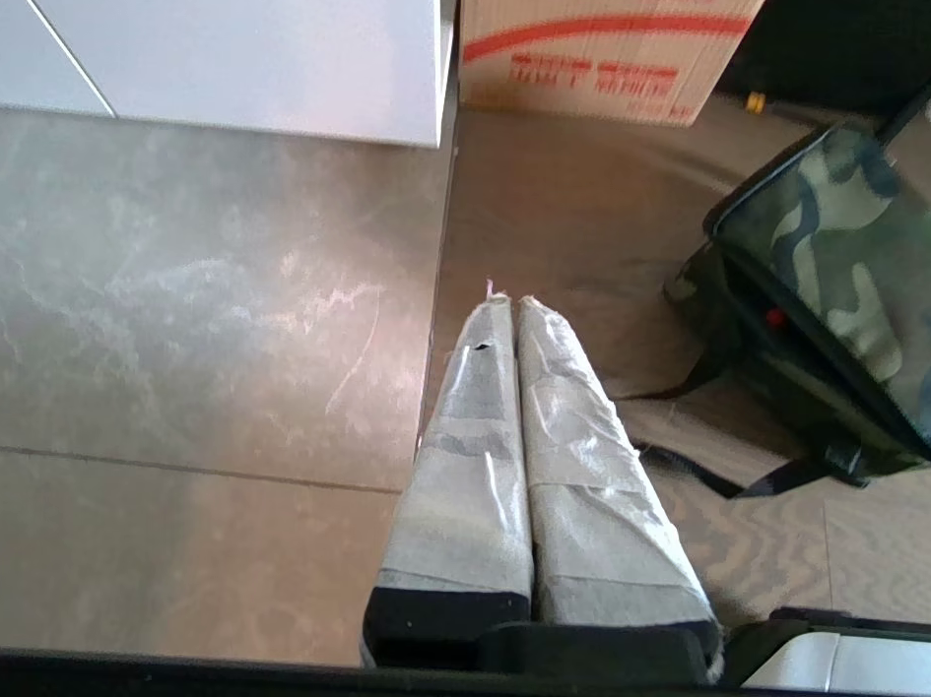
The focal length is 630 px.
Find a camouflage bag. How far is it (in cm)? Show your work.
Position in the image: (842, 301)
Edge pixels: (707, 242), (929, 465)
Size in the image = sqrt((929 - 707)**2 + (465 - 242)**2) = 315 px
Actual size ~ 26.8 cm
Distance = focal length * actual size / size in the image = 630 * 26.8 / 315 = 53.6 cm
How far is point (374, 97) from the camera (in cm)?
60.5
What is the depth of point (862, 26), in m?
0.70
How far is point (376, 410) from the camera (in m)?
0.69
